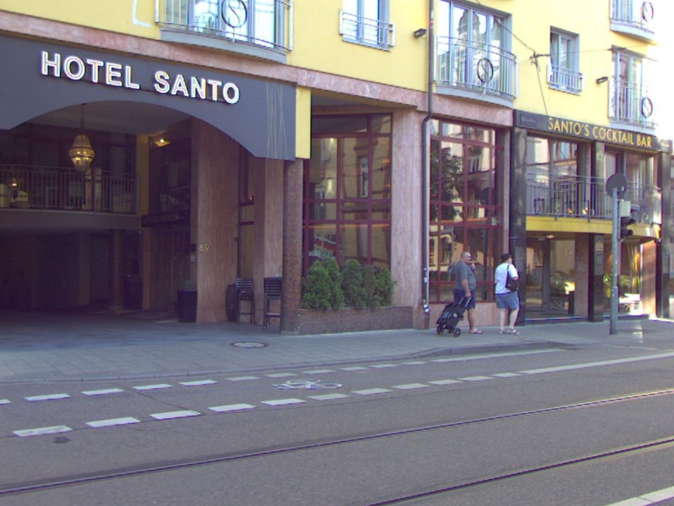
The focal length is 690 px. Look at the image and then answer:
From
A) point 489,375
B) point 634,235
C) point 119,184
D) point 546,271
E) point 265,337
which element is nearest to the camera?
point 489,375

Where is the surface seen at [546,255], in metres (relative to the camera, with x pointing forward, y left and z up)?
(26.45, -7.41, -0.08)

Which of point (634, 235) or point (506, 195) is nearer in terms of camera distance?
point (506, 195)

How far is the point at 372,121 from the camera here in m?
18.8

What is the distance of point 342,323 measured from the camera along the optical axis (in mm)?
15129

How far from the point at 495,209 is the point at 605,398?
1006 centimetres

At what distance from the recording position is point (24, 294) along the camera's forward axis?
84.5 ft

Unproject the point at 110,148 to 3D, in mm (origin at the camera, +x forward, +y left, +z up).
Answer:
(18962, 6394, 2853)

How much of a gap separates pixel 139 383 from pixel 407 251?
841 centimetres

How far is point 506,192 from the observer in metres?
18.7

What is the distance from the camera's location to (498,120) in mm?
18262

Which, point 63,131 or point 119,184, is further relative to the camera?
point 119,184

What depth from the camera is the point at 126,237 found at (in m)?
22.8

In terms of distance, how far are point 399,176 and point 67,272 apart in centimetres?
1187

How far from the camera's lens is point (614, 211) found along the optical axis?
60.4 feet

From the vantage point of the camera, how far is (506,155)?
18651 mm

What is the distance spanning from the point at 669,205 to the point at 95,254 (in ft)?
62.3

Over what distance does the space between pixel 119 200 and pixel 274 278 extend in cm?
598

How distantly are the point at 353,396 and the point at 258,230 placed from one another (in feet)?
27.4

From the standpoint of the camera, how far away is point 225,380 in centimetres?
1000

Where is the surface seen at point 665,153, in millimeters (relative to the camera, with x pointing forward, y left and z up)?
(23595, -10100, 2987)

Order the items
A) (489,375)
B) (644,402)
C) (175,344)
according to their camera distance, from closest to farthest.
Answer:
(644,402), (489,375), (175,344)

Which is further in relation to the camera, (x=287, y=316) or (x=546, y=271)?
(x=546, y=271)
